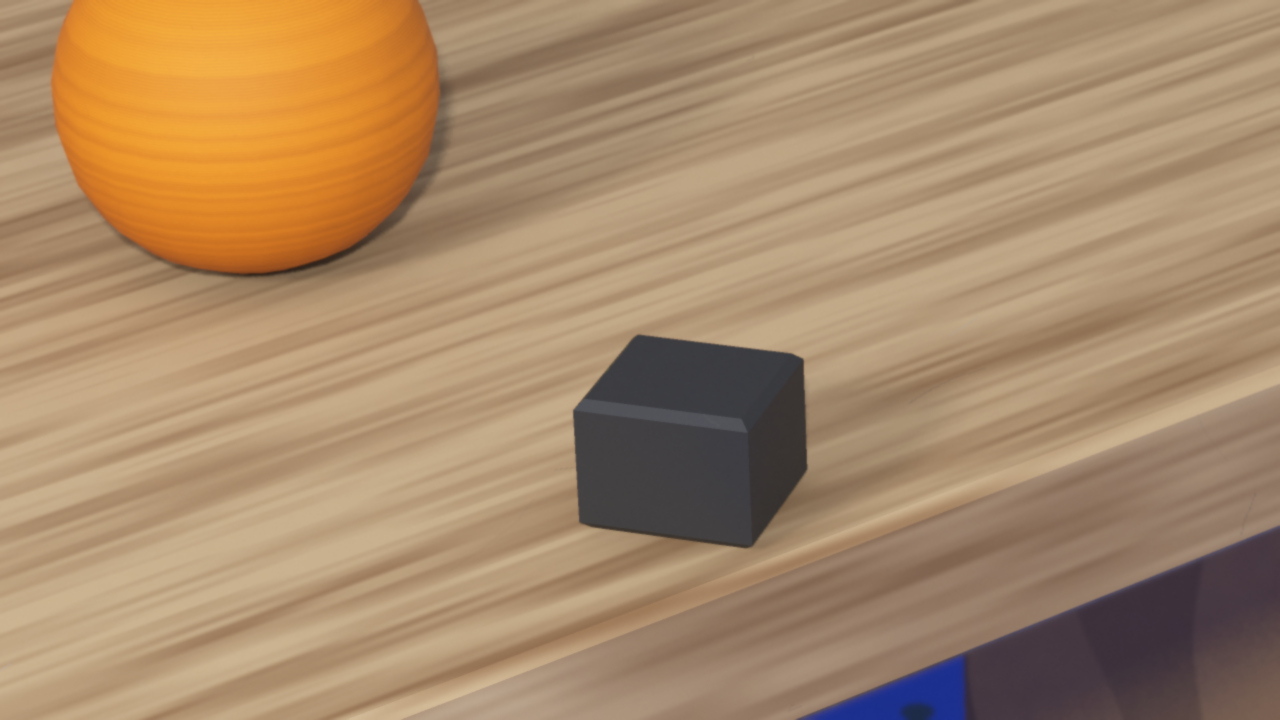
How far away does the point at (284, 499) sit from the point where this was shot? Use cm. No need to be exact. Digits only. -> 78
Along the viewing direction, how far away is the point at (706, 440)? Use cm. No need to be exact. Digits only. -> 75
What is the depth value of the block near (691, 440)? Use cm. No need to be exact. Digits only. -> 75
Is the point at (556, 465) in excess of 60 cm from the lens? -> yep
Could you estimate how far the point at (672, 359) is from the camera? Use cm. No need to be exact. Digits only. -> 76
